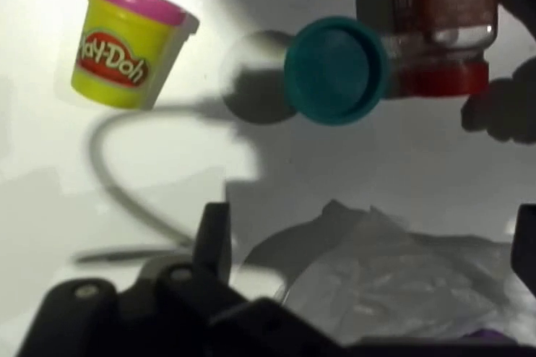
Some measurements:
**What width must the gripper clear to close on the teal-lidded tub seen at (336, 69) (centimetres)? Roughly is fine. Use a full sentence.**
The physical width of the teal-lidded tub seen at (336, 69) comes out to 5 cm.

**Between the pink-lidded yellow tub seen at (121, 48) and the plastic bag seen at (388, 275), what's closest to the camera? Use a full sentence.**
Of the two, the pink-lidded yellow tub seen at (121, 48) and the plastic bag seen at (388, 275), the one nearest the camera is the pink-lidded yellow tub.

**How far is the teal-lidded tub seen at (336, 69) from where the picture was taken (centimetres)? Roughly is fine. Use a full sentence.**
Relative to the camera, the teal-lidded tub seen at (336, 69) sits at a depth of 25 cm.

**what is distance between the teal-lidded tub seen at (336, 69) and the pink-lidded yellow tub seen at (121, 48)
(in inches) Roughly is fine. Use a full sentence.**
The actual distance between the teal-lidded tub seen at (336, 69) and the pink-lidded yellow tub seen at (121, 48) is close to 4 in.

